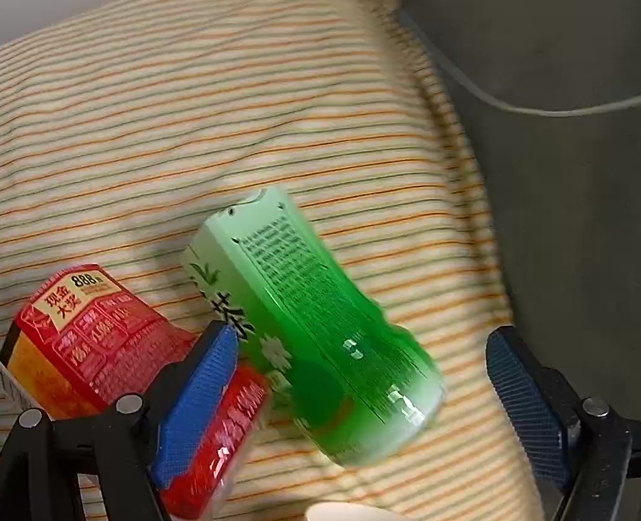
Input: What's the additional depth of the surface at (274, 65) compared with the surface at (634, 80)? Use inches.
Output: 4.1
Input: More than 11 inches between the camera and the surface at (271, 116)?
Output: nope
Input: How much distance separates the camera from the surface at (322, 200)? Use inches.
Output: 7.8
